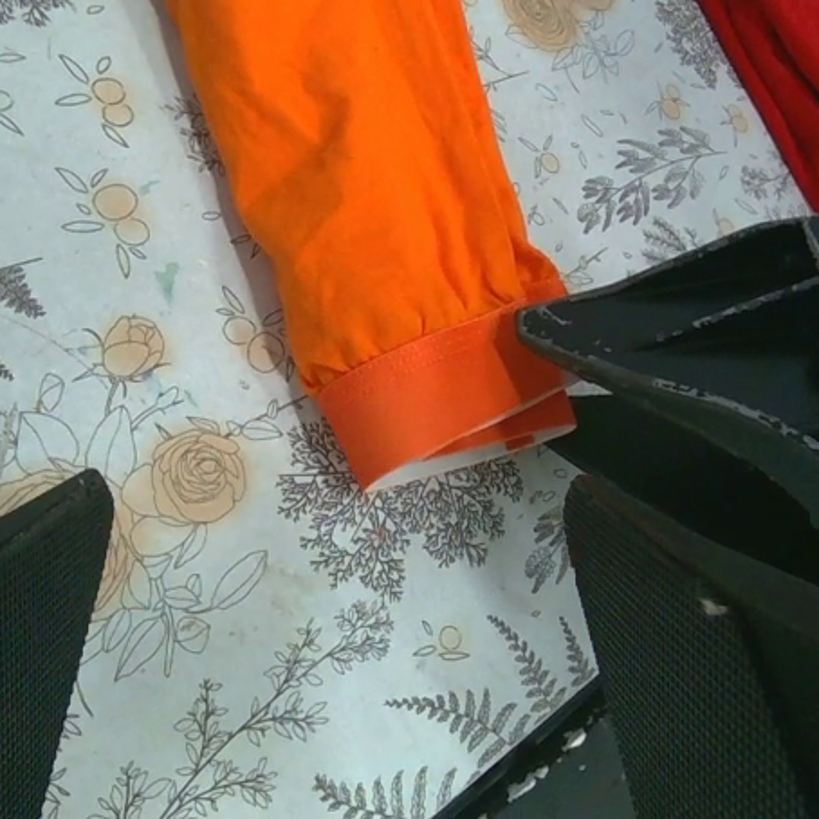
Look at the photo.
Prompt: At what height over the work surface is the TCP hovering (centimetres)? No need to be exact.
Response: ~7 centimeters

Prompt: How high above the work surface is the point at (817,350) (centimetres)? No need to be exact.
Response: ~10 centimeters

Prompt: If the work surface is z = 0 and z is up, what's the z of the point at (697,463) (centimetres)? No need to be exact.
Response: ~4 centimeters

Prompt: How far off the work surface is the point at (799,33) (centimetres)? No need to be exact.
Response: ~3 centimeters

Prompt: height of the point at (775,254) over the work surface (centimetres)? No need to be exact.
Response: ~9 centimeters

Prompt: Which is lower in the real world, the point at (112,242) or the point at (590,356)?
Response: the point at (112,242)

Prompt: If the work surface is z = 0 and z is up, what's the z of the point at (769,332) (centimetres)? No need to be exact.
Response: ~9 centimeters

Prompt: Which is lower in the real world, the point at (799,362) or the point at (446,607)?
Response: the point at (446,607)

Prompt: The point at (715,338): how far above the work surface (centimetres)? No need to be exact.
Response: ~8 centimeters

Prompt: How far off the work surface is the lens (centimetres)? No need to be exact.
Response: ~21 centimeters

